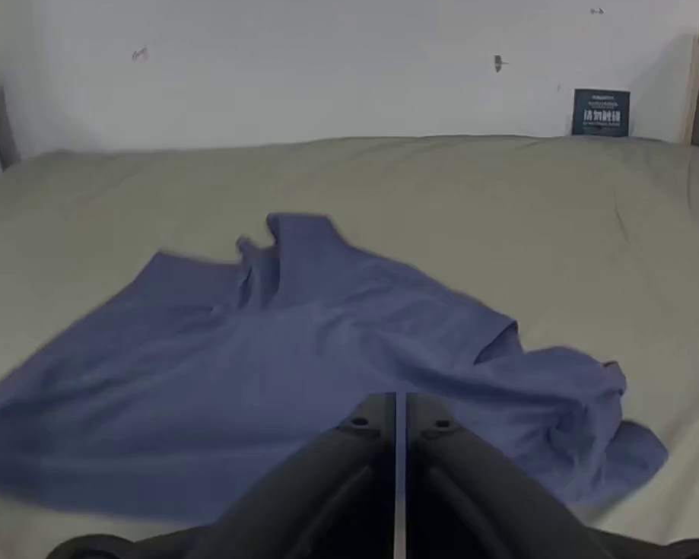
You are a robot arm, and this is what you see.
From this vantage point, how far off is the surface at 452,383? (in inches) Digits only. 14.1
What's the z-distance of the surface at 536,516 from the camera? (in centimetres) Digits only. 6.1
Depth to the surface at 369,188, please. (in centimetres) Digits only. 75.6
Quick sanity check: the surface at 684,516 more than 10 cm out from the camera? Yes
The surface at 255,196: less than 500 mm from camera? No
